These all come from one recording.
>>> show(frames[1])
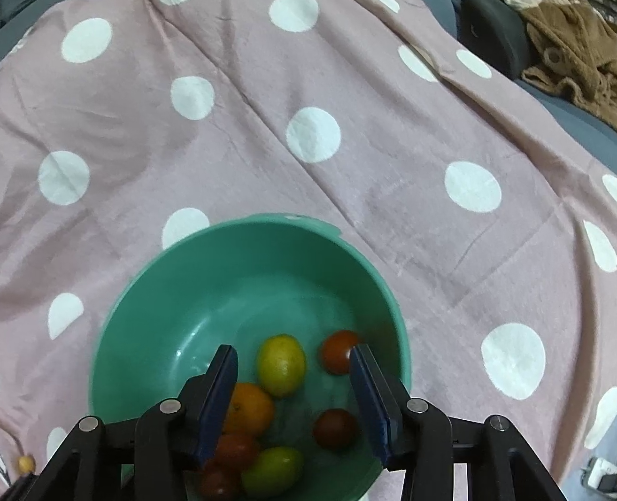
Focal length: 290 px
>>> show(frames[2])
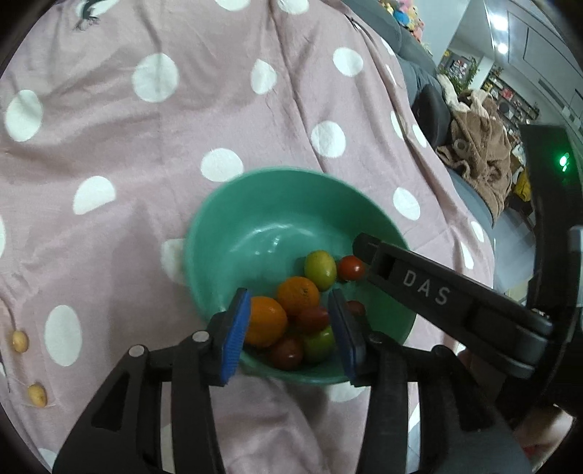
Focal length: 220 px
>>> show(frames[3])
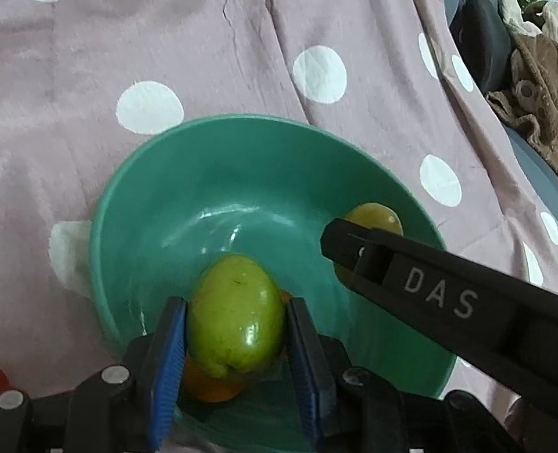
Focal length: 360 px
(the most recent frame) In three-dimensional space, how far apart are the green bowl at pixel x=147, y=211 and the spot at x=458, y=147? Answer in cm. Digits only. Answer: 39.8
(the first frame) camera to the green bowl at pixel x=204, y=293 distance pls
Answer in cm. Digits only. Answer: 22.1
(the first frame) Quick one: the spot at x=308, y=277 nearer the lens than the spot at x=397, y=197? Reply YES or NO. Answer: YES
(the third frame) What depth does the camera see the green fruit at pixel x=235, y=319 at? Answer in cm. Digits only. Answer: 10.0
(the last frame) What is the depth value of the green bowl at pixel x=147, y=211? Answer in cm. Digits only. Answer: 19.6
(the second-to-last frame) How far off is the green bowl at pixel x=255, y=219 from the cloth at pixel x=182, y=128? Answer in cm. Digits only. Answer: 18.6
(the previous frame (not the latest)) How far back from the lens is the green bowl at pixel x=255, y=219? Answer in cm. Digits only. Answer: 24.1
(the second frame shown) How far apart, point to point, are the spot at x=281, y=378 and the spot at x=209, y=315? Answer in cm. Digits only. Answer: 5.6
